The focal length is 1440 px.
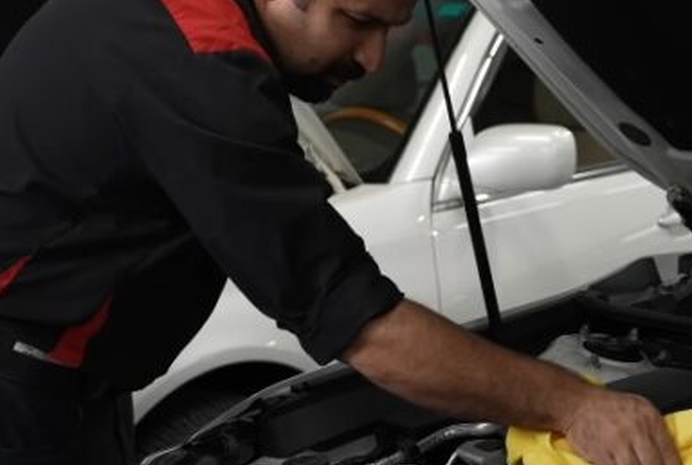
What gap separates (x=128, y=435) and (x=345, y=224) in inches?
27.4

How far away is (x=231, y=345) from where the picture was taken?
321 centimetres

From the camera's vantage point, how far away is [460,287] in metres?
3.49

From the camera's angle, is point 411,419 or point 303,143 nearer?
point 411,419

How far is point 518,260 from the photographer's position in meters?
3.62

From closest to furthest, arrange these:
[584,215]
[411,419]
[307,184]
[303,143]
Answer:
1. [307,184]
2. [411,419]
3. [303,143]
4. [584,215]

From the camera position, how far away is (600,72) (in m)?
2.44

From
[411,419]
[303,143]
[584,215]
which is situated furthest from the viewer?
[584,215]

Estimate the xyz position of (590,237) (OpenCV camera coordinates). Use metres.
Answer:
(0.64, 0.01, 3.76)

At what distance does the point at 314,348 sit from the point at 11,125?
56cm

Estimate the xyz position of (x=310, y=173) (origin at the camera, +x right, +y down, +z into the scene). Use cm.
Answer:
(-5, -8, 187)

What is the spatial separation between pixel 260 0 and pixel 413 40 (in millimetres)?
1917

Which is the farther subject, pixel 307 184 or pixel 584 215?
pixel 584 215

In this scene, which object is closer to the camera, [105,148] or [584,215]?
[105,148]

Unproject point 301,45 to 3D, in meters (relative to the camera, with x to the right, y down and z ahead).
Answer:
(-0.06, -0.25, 1.95)

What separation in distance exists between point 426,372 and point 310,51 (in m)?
0.46

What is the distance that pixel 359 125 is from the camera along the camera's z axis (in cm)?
376

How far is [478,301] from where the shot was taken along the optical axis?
11.4 feet

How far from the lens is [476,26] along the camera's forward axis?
3.74 m

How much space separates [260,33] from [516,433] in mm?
645

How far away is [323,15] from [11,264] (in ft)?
1.92

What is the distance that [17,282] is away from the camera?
209 cm

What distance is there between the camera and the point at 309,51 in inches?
76.8
